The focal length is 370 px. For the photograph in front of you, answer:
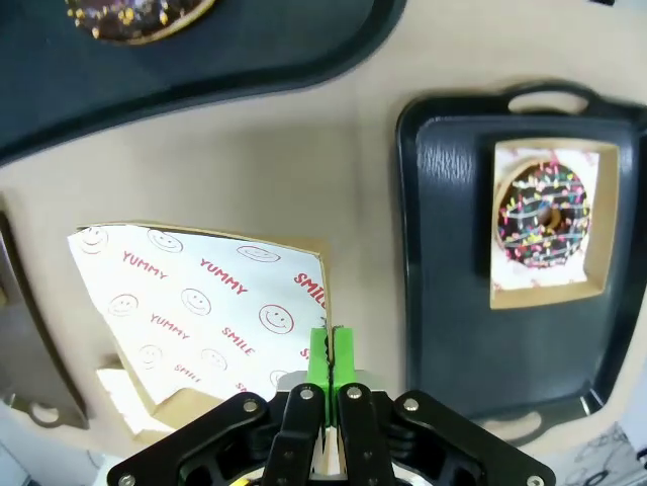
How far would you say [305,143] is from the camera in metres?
0.302

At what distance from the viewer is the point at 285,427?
0.085 meters

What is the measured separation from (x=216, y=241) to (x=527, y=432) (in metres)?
0.461

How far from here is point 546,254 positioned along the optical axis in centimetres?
27.6

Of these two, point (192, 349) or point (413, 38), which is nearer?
point (192, 349)

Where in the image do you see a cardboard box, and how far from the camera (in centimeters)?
(197, 298), 15.4 centimeters

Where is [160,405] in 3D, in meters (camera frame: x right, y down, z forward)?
(-0.102, 0.093, 0.194)

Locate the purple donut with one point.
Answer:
(546, 213)

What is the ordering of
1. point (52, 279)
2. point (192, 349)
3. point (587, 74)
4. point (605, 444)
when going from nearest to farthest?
point (192, 349) < point (587, 74) < point (52, 279) < point (605, 444)

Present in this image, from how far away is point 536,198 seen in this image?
26.1cm

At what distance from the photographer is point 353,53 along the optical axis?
270 mm

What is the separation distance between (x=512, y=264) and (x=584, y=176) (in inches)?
4.41

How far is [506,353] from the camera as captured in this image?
36.3 centimetres

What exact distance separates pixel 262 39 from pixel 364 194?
16.1 cm

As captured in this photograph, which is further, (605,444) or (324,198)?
(605,444)

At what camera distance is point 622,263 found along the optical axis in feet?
1.036

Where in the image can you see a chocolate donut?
(132, 15)

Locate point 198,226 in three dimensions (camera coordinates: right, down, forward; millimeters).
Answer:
(-124, -24, 337)

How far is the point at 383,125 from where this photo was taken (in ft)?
0.960

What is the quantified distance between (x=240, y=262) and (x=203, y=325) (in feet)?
0.136
